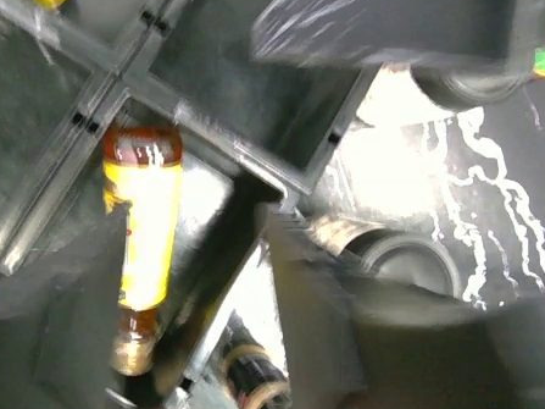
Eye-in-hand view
Operator: How far away along the pointing direction is the yellow-labelled sauce bottle at x=144, y=156 from the gripper fingertips?
[a] 0.8 cm [b] 1.7 cm [c] 3.7 cm [d] 8.0 cm
Robot: [d]
Operator: Sideways, where's the yellow-labelled sauce bottle at x=144, y=156 compared to the fingertips?
[a] 3.2 cm right [b] 3.2 cm left
Robot: [b]
